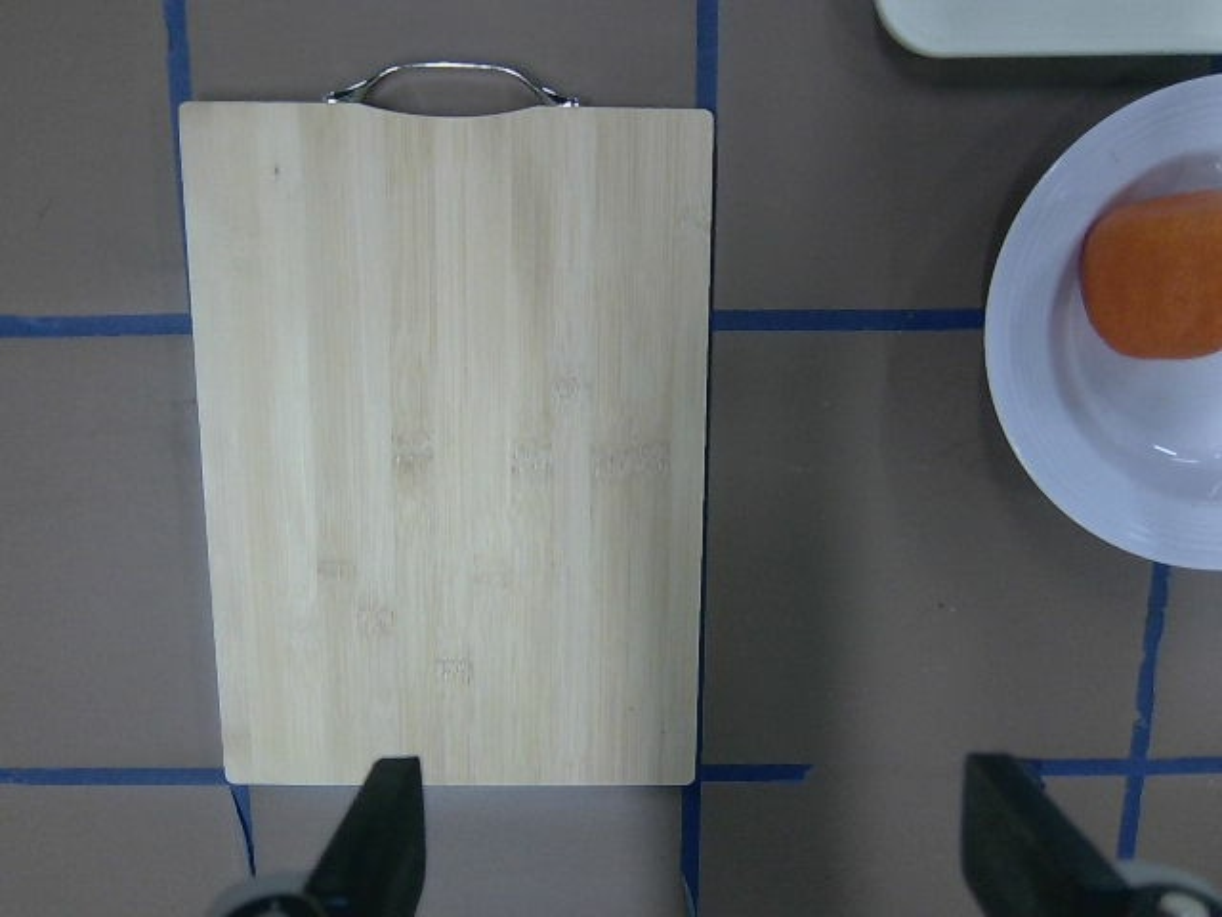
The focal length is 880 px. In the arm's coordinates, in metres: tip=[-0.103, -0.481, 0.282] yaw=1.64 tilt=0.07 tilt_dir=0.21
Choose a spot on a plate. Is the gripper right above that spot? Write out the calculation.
Plate: pixel (1117, 434)
Where the gripper would land: (635, 479)
Error right in the image ≈ 0.235 m
Error up in the image ≈ 0.019 m
Image right, in the arm's axes = (cos(yaw), sin(yaw)) = (cos(1.64), sin(1.64)) = (-0.069, 0.998)
Image up, in the arm's axes = (-sin(yaw), cos(yaw)) = (-0.998, -0.069)
Move = error right × image right + error up × image up = 0.235 × (-0.069, 0.998) + 0.019 × (-0.998, -0.069) = (-0.035, 0.233) m
Target = tip + move = (-0.103, -0.481) + (-0.035, 0.233) = (-0.138, -0.248) m
Length of the move = √((-0.035)² + 0.233²) = 0.236 m
Lined up (within 0.02 m)? 0.236 ≥ 0.02, so no
